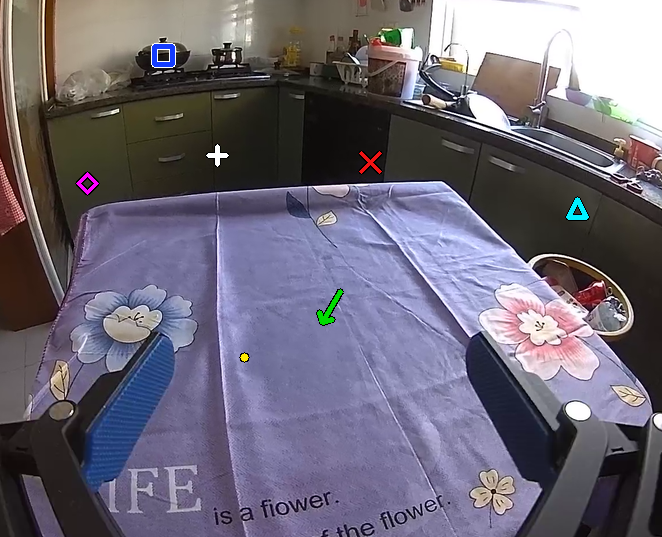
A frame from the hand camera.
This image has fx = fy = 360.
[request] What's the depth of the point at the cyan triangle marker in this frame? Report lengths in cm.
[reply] ~76.4 centimeters.
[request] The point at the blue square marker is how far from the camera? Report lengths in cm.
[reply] ~147.2 centimeters.
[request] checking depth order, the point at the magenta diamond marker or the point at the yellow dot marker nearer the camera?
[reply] The point at the yellow dot marker.
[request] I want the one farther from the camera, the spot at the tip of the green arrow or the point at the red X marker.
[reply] The point at the red X marker.
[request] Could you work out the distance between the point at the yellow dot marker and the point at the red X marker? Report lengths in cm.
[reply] ~122.3 centimeters.
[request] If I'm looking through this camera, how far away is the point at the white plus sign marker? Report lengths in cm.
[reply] ~178.6 centimeters.
